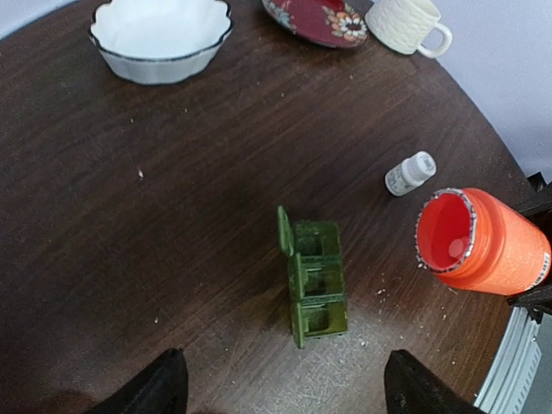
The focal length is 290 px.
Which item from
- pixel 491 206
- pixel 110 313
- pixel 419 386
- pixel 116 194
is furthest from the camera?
pixel 116 194

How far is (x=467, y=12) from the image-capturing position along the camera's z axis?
1.250 feet

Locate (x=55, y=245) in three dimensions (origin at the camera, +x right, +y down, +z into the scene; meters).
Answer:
(-0.167, 0.028, 0.177)

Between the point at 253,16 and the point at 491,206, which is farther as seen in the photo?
the point at 253,16

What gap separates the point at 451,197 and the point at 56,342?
264 mm

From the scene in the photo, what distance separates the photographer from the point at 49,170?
0.192m

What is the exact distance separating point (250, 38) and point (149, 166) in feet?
0.647

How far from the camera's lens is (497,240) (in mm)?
106

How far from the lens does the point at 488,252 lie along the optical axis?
4.26 inches

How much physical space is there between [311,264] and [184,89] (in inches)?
7.75

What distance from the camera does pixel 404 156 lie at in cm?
31.0

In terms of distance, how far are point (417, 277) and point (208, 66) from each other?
300mm

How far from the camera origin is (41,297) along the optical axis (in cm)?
16.1

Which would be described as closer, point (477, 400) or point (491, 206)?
point (491, 206)

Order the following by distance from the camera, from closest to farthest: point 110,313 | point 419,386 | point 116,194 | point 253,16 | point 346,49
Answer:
point 419,386
point 110,313
point 116,194
point 253,16
point 346,49

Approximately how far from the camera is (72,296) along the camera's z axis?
0.558 feet

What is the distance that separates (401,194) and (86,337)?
304 mm

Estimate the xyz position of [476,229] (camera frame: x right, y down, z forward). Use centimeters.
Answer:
(8.8, 0.9, 10.7)

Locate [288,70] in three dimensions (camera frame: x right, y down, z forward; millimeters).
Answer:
(13, -151, 301)

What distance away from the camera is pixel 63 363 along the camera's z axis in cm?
15.1

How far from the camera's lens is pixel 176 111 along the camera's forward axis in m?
0.244

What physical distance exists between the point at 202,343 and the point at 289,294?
0.251 feet

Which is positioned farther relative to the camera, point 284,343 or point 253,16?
point 253,16
